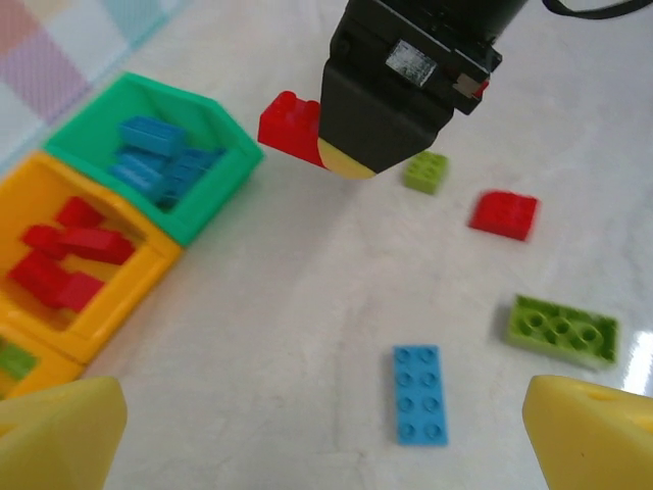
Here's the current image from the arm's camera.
Would it be false to say the small lime brick at (425, 172) is to the right of the long lime brick at (562, 329) from the camera's view?
Yes.
Which would a vertical shutter slit moving right-to-left across the frame expose first, the blue brick at (419, 394) or the long lime brick at (562, 329)?
The long lime brick.
From the wrist camera's view, which side of the blue brick at (419, 394) faces toward the gripper: left or right?
Left.
Which of the red square brick at (504, 214) or the blue brick at (419, 394) would a wiper moving downward from the image's top border reach sooner?
The red square brick.
If I flick the small lime brick at (425, 172) sideways toward whichever left-or-right border of the image is closest, does it go right or left?
Right.
